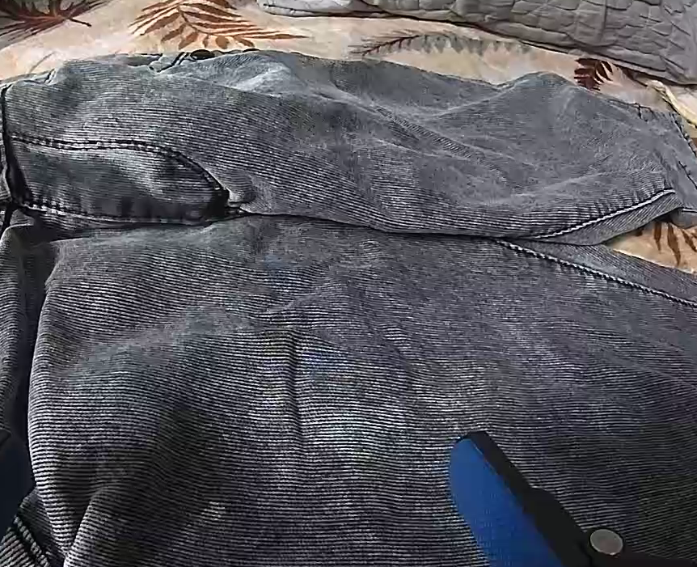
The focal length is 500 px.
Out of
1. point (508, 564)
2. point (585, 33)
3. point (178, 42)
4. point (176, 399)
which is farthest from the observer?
point (585, 33)

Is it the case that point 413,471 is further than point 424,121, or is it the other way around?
point 424,121

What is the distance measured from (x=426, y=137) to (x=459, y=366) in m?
0.140

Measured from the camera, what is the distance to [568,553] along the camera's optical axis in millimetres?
70

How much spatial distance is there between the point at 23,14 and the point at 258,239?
1.304 feet

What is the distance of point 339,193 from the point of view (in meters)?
0.201

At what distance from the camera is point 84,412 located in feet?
0.395

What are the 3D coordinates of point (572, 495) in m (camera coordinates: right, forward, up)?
(0.086, 0.158, -0.075)

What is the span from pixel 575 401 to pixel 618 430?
0.082 ft

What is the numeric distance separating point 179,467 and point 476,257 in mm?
160

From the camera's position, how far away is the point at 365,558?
13.0 cm

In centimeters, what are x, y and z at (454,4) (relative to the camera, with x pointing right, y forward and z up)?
(12.2, 44.1, 27.8)

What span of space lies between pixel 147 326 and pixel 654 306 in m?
0.252

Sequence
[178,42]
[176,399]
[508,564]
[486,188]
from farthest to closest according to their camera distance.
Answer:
[178,42]
[486,188]
[176,399]
[508,564]

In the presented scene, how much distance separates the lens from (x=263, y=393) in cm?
15.5

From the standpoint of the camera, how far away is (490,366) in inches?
7.46

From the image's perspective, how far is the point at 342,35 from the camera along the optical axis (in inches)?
15.76

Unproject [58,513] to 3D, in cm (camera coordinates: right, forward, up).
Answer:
(-7.1, 10.1, -6.0)

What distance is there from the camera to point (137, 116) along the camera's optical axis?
17.6 cm

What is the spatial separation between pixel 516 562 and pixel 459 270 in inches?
6.00

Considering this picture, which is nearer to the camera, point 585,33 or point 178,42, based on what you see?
point 178,42

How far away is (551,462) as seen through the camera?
0.544 ft

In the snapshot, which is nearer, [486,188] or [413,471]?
[413,471]
